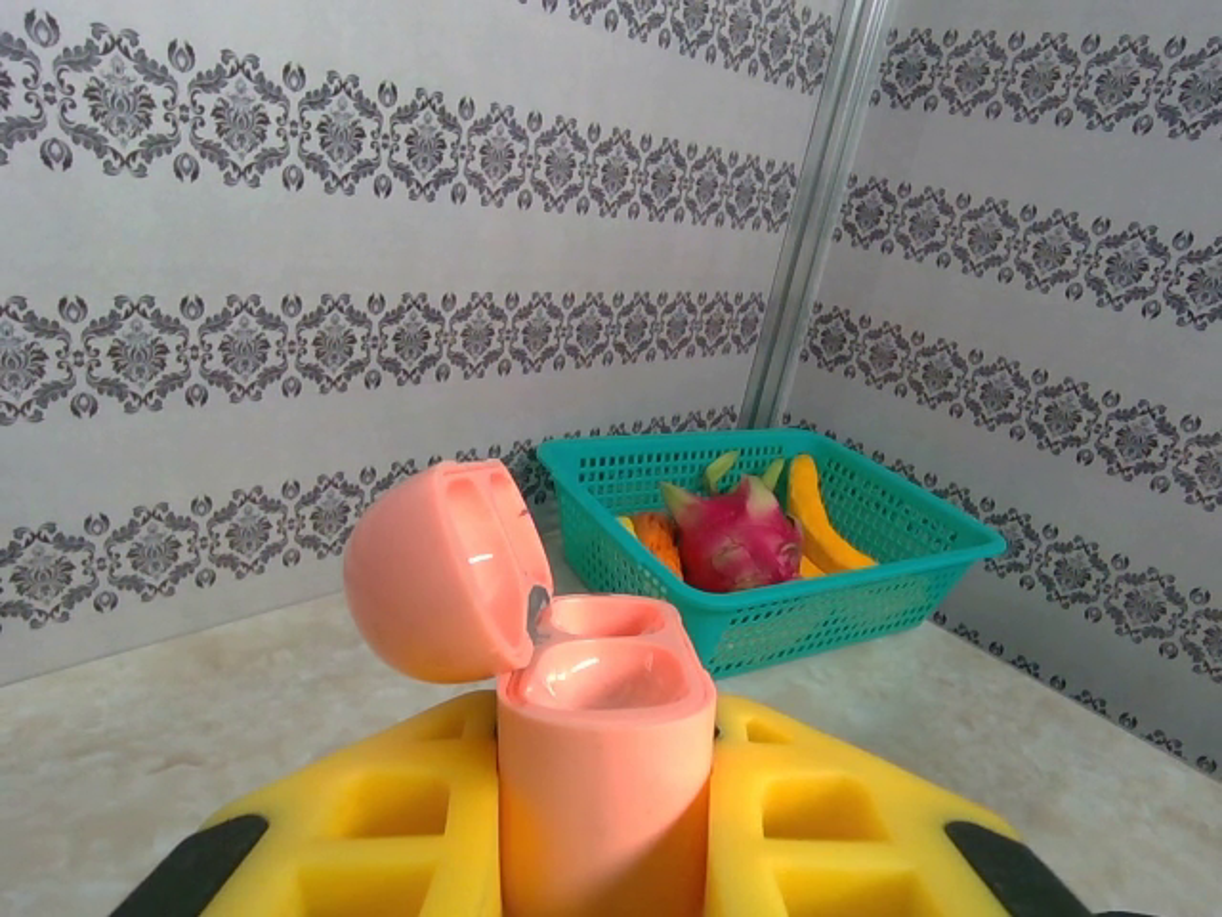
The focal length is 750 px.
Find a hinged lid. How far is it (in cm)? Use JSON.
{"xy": [447, 574], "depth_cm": 7.6}
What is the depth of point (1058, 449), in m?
0.675
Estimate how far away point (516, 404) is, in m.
0.648
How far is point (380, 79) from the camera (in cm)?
46.6
